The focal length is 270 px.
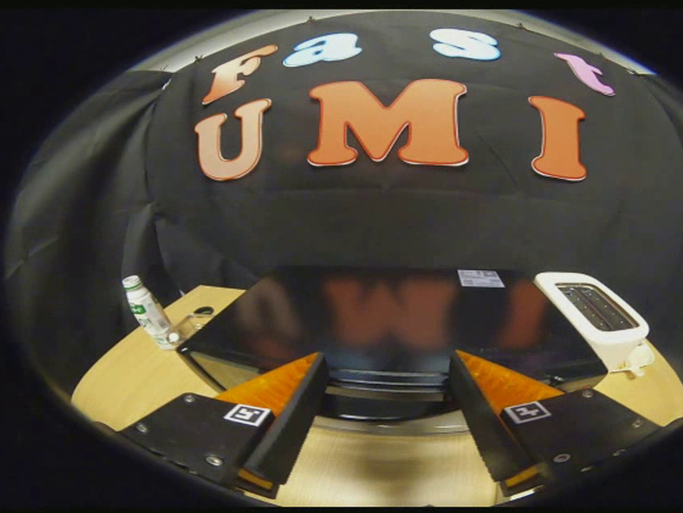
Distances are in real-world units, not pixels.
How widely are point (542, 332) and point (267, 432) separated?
0.24 m

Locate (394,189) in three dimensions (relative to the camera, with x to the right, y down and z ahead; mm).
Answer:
(126, -193, 631)

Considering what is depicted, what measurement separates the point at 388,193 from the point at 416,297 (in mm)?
432

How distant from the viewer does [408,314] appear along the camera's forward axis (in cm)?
24.2

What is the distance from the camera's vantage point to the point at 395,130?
0.57m

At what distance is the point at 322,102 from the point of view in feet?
1.93

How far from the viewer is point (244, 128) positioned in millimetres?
684

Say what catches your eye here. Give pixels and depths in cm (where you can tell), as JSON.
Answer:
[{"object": "white pop-up toaster", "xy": [601, 319], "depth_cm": 23.2}, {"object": "pale curved bar", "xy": [390, 425]}, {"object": "green label", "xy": [146, 311]}, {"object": "black toaster oven", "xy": [390, 315], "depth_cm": 24.4}, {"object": "wooden table", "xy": [382, 470]}]

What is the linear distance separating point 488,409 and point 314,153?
706 millimetres

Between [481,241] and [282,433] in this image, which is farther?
[481,241]

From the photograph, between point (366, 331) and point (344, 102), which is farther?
point (344, 102)

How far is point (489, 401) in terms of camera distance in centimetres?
8.2

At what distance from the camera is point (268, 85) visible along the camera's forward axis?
23.96 inches

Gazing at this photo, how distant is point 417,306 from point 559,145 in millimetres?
652

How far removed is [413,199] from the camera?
0.63 m

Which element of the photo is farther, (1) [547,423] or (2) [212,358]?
(2) [212,358]

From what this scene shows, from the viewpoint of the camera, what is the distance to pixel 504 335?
0.622 feet

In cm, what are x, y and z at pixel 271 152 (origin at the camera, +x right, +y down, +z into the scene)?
(-21.0, -33.7, 69.2)
